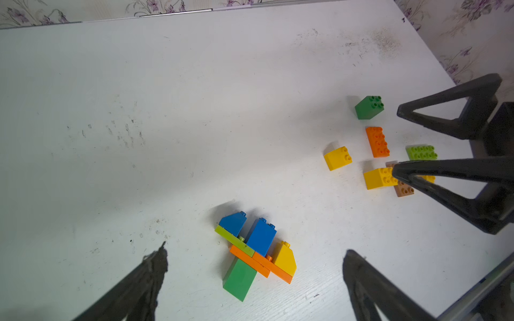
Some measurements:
Q1. Along the gripper's axis, how far is the yellow sloped brick at (337, 158) ahead of the jaws?
A1. 23.8 cm along the approach axis.

Q2. To line the hand up with the green cube, how far left or right, and how far up or down?
A2. 24.2 cm right and 0.7 cm up in the end effector's frame.

Q3. Moving forward 70 cm along where it's aimed, does the hand stay short of the green cube?
A3. No.

Q4. how far forward must the claw go to be level with the orange brick at (378, 141)
A4. Roughly 28.9 cm.

Q5. Is the orange brick at (378, 141) leftward or rightward of the gripper?
A5. Right, judging by the image.

Q6. How far should you strafe to line up with the yellow sloped brick at (337, 158)?
A6. Close to 15.8 cm right.

